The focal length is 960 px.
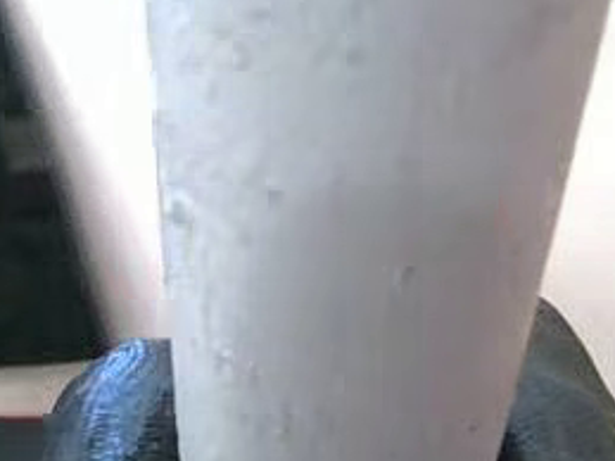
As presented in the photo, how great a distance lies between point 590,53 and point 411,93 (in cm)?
1.3

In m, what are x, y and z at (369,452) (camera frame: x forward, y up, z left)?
(0.059, -0.014, -0.004)

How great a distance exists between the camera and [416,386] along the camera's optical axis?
58mm

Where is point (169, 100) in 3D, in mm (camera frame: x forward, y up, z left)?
(59, 8, 9)

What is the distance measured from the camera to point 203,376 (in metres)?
0.06

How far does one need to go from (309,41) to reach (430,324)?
0.059 feet

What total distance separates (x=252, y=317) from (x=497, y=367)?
1.6 cm

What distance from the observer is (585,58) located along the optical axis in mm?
62

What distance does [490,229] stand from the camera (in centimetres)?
5.9

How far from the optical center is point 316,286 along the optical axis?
0.06m

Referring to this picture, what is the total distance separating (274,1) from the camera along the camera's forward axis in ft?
0.18

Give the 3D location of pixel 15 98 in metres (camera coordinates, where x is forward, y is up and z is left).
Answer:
(0.948, 0.132, 0.293)

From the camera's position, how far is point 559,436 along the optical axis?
71mm

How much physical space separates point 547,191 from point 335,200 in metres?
0.01

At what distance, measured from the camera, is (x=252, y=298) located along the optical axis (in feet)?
0.19

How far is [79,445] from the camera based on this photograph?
2.73 inches

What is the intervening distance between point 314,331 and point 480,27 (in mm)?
20

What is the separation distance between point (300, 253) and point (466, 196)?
0.01 metres
